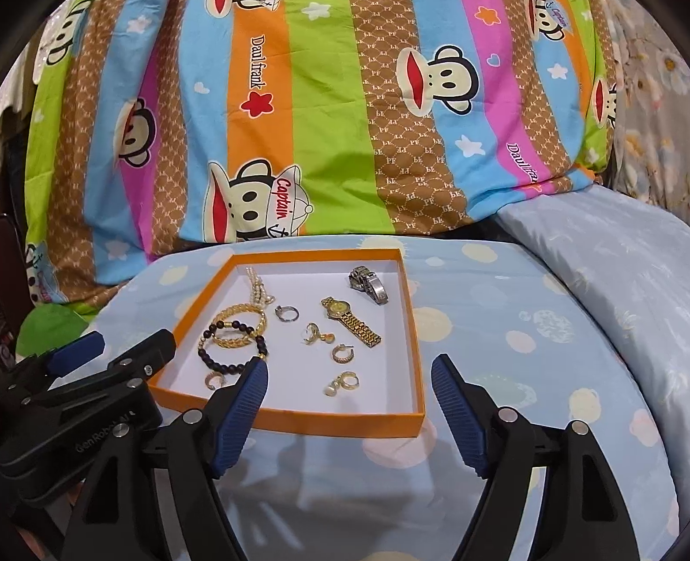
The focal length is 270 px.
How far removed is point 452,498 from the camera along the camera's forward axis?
0.112 metres

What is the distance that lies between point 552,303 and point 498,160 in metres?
0.370

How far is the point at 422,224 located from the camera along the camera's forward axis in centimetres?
46.3

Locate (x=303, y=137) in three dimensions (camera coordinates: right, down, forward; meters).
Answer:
(-0.080, -0.271, 0.467)

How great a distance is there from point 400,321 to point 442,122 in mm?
458

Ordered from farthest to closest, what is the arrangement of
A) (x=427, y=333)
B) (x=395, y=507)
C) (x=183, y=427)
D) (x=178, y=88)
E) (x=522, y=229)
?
(x=178, y=88)
(x=522, y=229)
(x=427, y=333)
(x=395, y=507)
(x=183, y=427)

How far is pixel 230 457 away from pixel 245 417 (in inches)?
0.74

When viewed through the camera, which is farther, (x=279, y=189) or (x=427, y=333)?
(x=279, y=189)

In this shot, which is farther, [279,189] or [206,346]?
[279,189]

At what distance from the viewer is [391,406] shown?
0.175m

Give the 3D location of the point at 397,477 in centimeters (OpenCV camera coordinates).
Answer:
(3.1, 11.7, 13.0)

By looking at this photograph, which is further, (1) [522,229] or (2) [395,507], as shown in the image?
(1) [522,229]

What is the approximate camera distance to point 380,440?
0.503 feet

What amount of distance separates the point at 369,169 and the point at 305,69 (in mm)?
275

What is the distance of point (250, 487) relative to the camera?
0.127 meters

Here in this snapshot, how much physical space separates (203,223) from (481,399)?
53.8cm

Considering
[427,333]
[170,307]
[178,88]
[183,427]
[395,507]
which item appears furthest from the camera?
[178,88]

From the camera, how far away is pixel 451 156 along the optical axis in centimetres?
46.8

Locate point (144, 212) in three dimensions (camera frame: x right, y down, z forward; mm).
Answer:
(-466, -162, 500)

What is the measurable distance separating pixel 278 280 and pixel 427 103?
47.8cm

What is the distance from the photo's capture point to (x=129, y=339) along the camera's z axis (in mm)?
246

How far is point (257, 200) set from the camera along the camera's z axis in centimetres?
46.5

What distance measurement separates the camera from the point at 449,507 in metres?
0.108
